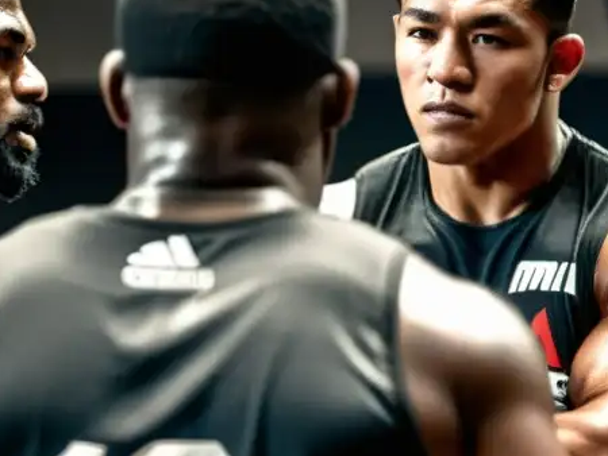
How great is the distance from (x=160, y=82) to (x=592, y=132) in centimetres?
688

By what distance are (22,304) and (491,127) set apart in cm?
131

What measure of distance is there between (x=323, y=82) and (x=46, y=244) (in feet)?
1.00

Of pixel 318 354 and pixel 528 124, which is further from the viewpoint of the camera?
pixel 528 124

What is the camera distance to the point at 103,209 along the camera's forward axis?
5.61 feet

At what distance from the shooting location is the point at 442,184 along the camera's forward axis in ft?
9.59

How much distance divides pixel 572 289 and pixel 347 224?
1151 mm

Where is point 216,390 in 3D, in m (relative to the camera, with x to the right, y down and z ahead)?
(-0.08, 0.15, 1.57)

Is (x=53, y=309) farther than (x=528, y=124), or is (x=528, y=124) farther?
(x=528, y=124)

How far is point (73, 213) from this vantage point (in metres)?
1.70

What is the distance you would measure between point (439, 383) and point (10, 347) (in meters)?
0.40

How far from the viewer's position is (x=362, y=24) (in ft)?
30.2

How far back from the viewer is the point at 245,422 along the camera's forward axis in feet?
5.11

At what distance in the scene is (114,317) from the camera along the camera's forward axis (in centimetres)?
162

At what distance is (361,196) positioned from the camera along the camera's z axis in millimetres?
3011

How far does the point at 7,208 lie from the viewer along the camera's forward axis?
9.23 meters

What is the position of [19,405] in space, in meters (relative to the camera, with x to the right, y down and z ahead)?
(-0.26, 0.16, 1.59)

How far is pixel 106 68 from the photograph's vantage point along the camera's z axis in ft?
5.55

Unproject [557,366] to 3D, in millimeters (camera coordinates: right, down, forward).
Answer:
(397, 217, 2717)

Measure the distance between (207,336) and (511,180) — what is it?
4.46ft

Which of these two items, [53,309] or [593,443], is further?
[593,443]
